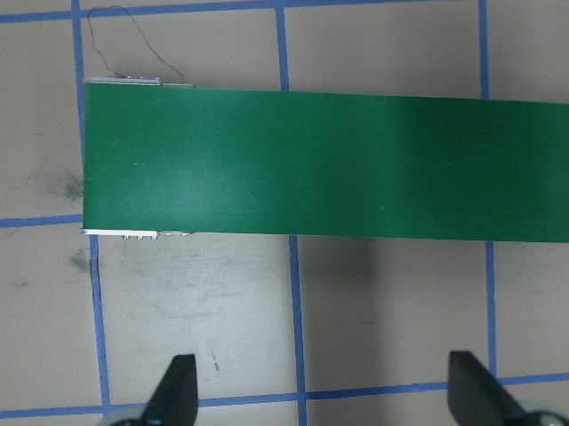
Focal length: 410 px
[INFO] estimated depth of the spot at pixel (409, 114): 43.5 centimetres
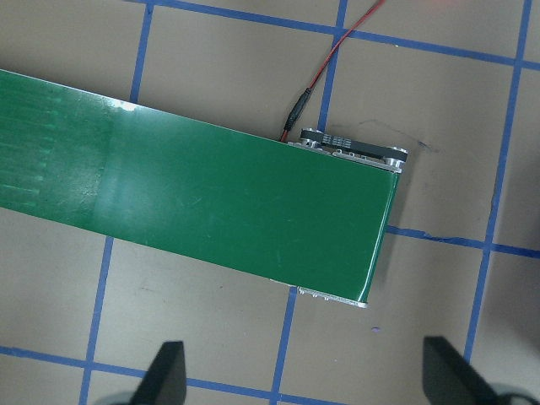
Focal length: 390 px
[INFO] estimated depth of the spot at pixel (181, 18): 50.2 centimetres
